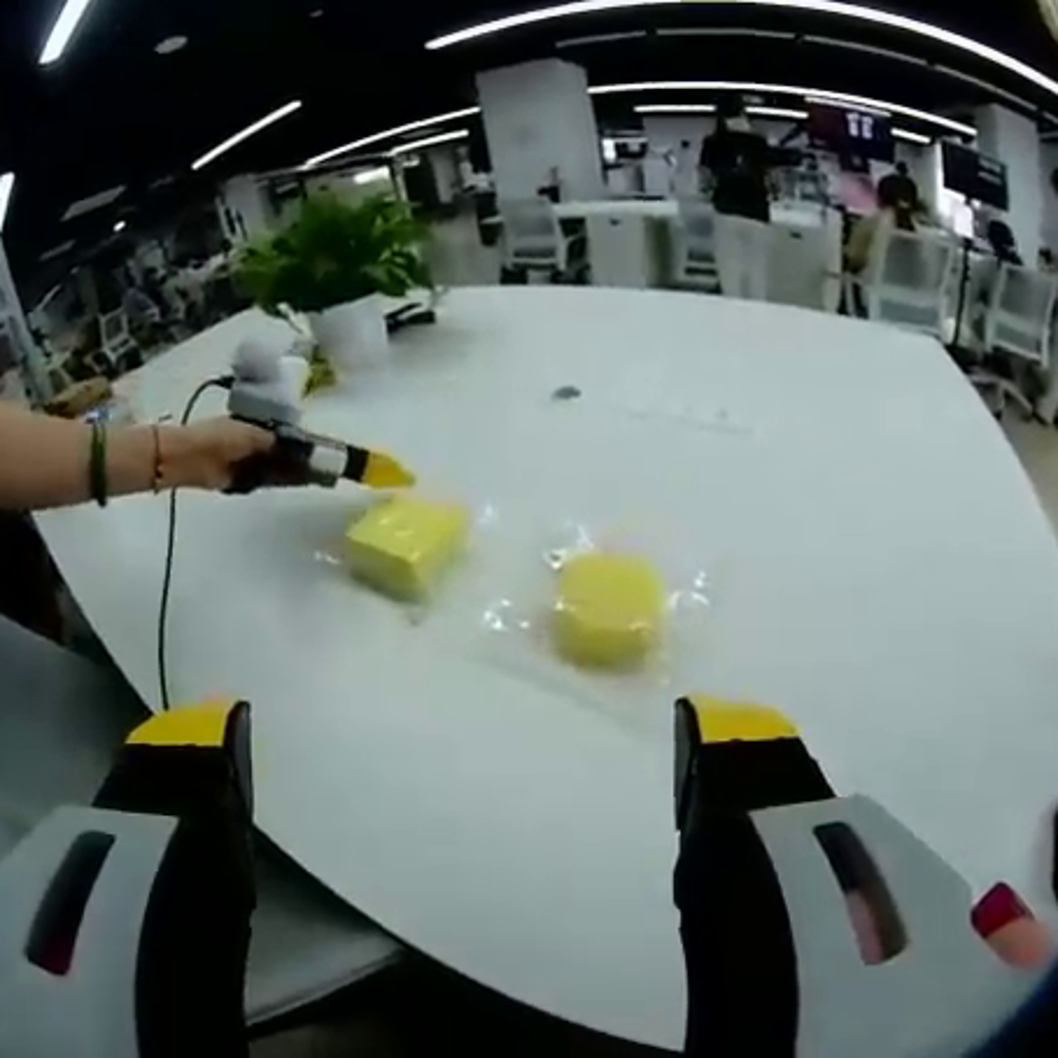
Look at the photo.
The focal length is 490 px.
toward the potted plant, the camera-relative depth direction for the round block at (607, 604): farther
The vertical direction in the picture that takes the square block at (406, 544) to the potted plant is up.
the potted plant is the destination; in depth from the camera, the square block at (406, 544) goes farther
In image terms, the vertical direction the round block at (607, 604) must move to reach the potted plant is up.
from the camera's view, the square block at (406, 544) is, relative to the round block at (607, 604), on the left.
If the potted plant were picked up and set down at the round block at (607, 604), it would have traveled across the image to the right.
